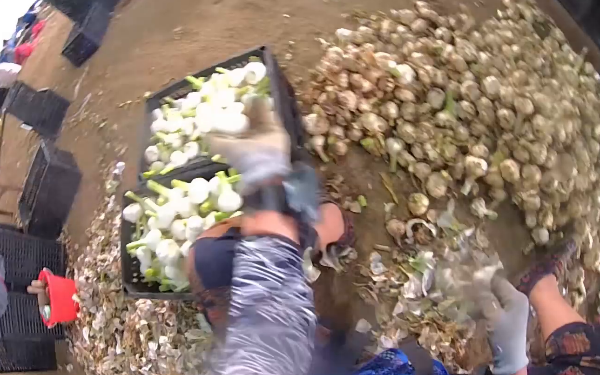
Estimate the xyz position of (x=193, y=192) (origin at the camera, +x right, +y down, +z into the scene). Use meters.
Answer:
(-0.245, 0.012, 0.630)

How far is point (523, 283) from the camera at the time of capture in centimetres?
51.7

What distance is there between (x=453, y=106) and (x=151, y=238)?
33.60 inches

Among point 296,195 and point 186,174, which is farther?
point 186,174

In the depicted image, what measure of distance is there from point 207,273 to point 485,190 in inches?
28.11

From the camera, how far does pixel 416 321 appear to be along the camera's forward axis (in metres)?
0.576

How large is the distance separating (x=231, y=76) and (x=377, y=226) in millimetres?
536

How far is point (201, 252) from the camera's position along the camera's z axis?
34.5 centimetres

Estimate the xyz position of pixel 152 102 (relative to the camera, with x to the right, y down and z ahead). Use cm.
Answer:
(-48.0, -27.4, 81.2)

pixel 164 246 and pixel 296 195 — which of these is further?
pixel 164 246

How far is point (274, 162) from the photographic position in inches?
14.24

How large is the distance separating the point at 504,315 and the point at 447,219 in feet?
1.320

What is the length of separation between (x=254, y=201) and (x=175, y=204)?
1.206 feet

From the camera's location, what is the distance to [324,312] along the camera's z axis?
684 millimetres

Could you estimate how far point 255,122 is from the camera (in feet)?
1.473

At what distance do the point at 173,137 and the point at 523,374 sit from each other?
0.884 metres

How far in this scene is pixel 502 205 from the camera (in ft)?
2.001

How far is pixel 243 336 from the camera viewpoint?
27.0 cm

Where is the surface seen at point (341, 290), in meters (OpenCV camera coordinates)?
(0.105, 0.265, 0.700)

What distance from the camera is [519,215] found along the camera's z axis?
58.6 cm

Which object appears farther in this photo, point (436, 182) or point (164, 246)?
point (436, 182)
